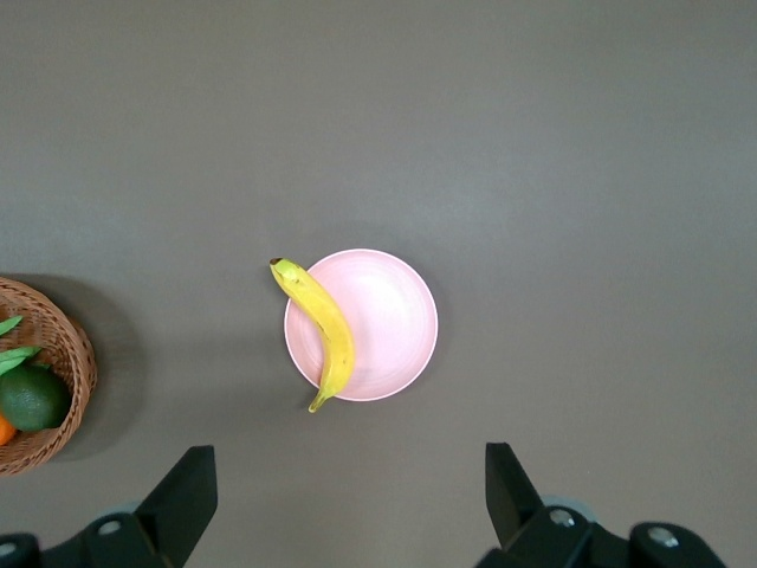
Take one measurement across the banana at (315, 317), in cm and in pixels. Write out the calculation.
Real size ~ 16.4 cm
Edge pixels: (302, 268), (336, 393)
Size in pixels = sqrt((336 - 302)**2 + (393 - 268)**2) = 130 px
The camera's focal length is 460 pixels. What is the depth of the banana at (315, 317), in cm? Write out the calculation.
Distance = focal length * real size / size in pixels = 460 * 16.4 / 130 = 58.0 cm
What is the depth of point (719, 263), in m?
0.617
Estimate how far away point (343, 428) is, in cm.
62.1
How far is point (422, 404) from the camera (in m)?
0.622
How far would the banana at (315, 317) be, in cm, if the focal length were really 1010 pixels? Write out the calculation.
Distance = focal length * real size / size in pixels = 1010 * 16.4 / 130 = 127.4 cm
